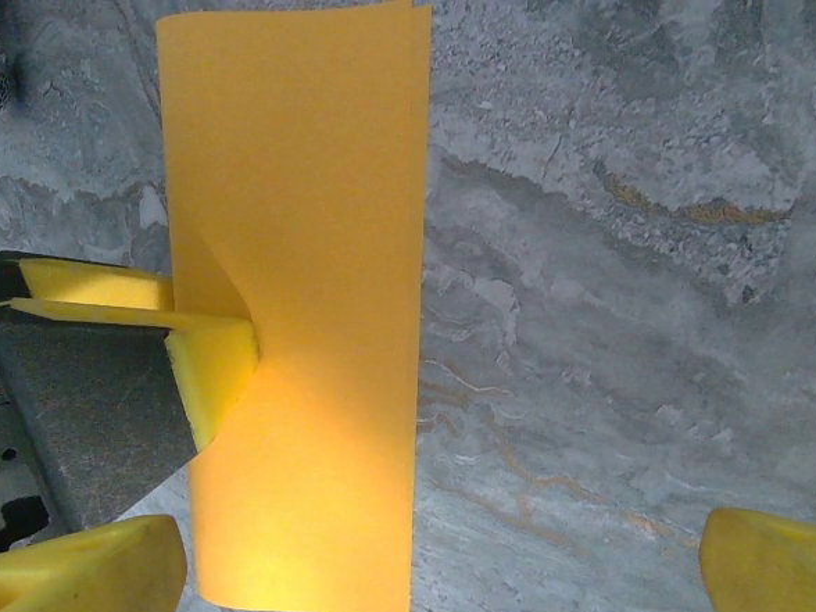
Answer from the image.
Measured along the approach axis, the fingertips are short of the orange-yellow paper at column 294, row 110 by 10.7 cm.
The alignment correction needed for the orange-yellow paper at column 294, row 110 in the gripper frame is 4.4 cm left and 6.3 cm up.
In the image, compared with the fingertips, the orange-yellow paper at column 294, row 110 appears higher.
